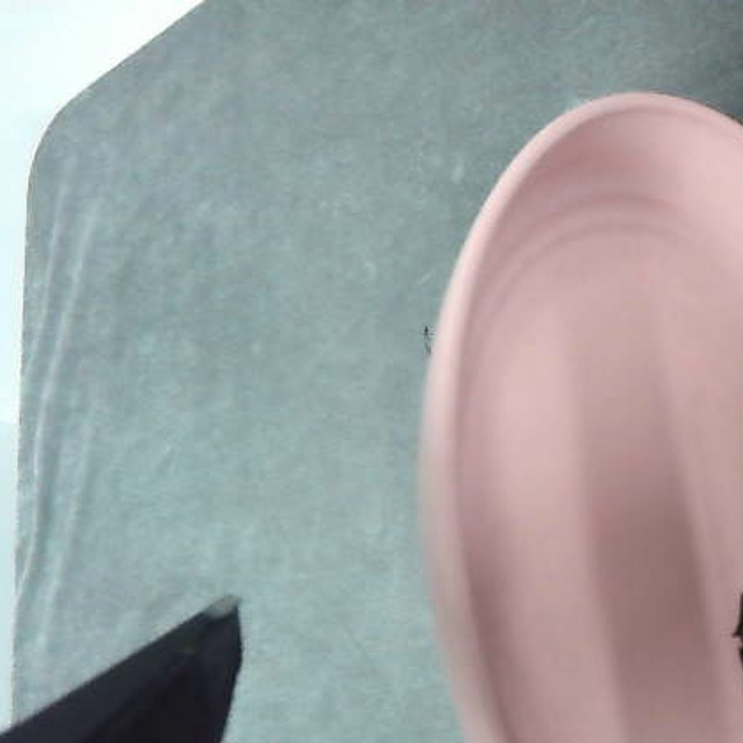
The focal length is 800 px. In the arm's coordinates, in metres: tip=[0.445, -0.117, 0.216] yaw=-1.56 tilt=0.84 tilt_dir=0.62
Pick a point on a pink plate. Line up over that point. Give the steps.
Pink plate: pixel (665, 430)
Where the gripper would land: (665, 636)
Offset right in the image ≈ 0.002 m
Offset up in the image ≈ 0.050 m
Image right, in the arm's axes = (cos(yaw), sin(yaw)) = (cos(-1.56), sin(-1.56)) = (0.011, -1.000)
Image up, in the arm's axes = (-sin(yaw), cos(yaw)) = (1.000, 0.011)
Move = offset right × image right + offset up × image up = 0.002 × (0.011, -1.000) + 0.050 × (1.000, 0.011) = (0.050, -0.001) m
Target = tip + move = (0.445, -0.117) + (0.050, -0.001) = (0.495, -0.118) m
Distance to move = √(0.050² + (-0.001)²) = 0.050 m
Lined up already (within 0.02 m)? 0.050 ≥ 0.02, so no
